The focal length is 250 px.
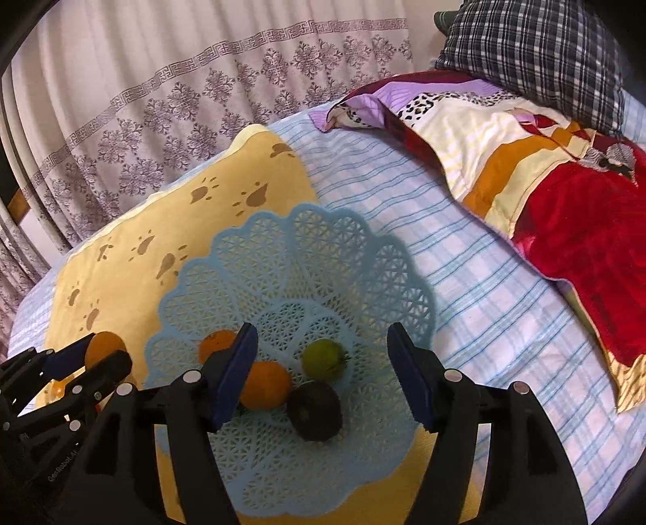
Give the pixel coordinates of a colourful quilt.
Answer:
(544, 161)

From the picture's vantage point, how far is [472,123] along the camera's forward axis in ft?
0.693

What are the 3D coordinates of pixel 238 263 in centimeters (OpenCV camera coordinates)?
(-7.3, -0.2, 21.3)

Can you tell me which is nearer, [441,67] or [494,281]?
[494,281]

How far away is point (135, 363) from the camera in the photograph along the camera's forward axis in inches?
8.17

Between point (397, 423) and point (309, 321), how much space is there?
4.23 inches

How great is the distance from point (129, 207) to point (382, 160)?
879 millimetres

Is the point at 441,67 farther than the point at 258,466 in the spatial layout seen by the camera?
Yes

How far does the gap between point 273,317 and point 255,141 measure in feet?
1.138

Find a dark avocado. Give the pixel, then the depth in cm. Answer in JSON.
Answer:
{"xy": [315, 409], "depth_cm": 12.6}

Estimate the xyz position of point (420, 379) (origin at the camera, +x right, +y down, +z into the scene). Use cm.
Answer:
(3.4, 3.9, 7.4)

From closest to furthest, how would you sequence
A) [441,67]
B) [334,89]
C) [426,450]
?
[426,450] < [441,67] < [334,89]

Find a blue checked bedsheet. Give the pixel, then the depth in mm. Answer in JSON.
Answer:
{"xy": [464, 263], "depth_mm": 189}

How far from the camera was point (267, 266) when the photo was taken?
0.703ft

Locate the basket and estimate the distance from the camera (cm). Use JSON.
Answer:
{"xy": [323, 242], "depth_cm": 19.0}

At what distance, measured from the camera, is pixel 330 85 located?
0.687 m

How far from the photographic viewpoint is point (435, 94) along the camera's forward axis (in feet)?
0.829

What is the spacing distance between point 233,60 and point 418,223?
742mm

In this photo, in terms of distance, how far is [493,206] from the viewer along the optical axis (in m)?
0.186

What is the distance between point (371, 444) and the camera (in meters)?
0.105

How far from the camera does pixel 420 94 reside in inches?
10.04
